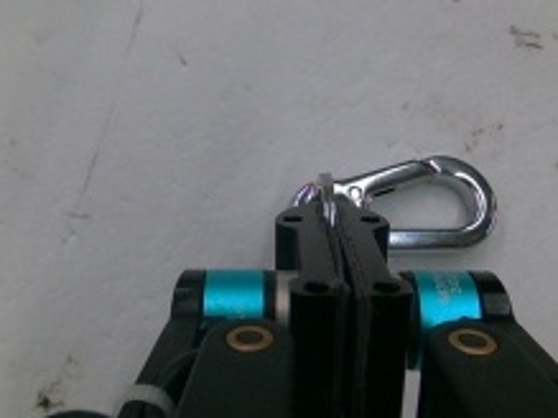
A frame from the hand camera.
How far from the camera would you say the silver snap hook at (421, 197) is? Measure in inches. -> 5.3 inches
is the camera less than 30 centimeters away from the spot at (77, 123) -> yes
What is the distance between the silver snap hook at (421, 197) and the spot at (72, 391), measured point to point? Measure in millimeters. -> 92 millimeters
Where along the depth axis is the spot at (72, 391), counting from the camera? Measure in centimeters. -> 11.9 centimeters
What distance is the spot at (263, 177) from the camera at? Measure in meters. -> 0.134 meters
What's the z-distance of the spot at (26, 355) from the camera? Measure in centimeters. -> 12.1 centimeters
